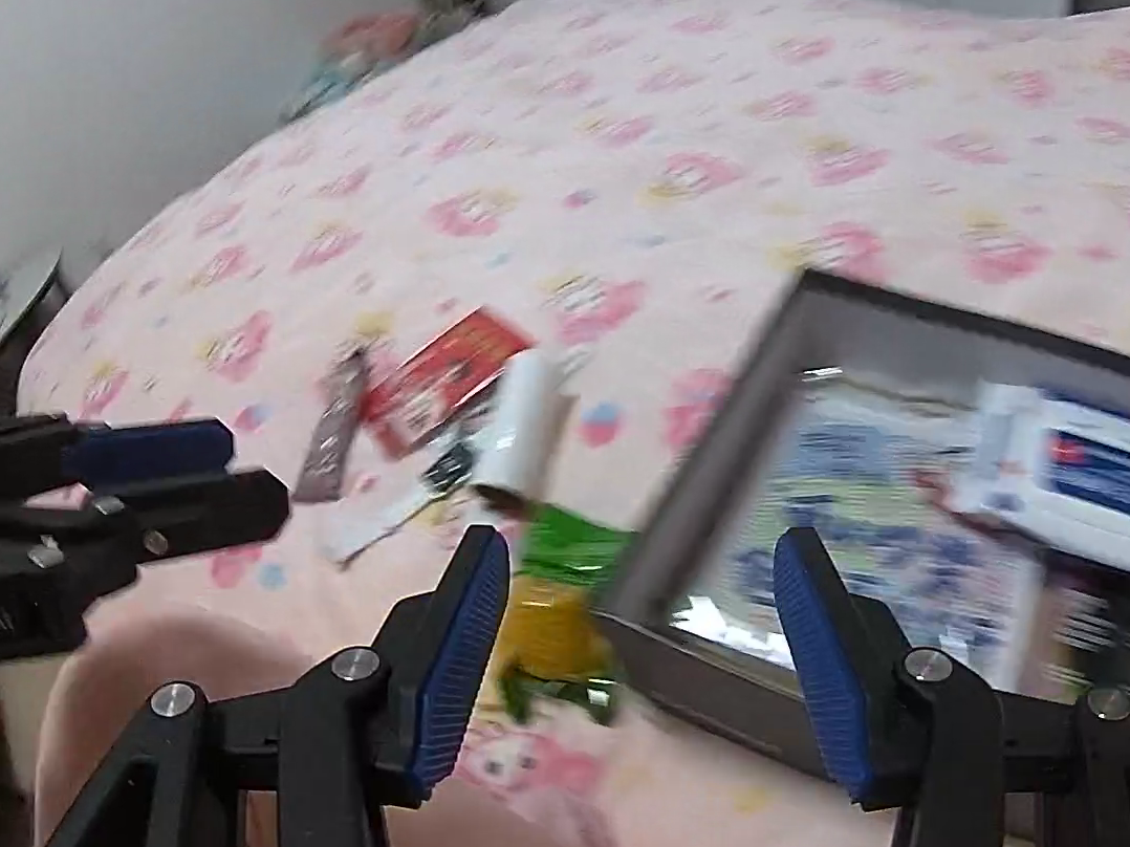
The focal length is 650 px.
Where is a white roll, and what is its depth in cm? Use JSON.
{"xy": [526, 433], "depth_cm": 39.9}
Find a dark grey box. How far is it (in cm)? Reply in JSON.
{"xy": [700, 451], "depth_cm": 29.1}
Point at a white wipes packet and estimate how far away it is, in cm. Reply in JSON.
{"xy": [1099, 474], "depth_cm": 26.9}
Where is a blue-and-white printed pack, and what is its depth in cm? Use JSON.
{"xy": [870, 524], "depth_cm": 30.9}
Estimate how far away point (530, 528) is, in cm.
35.8
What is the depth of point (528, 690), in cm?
30.6
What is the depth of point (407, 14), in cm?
208.1
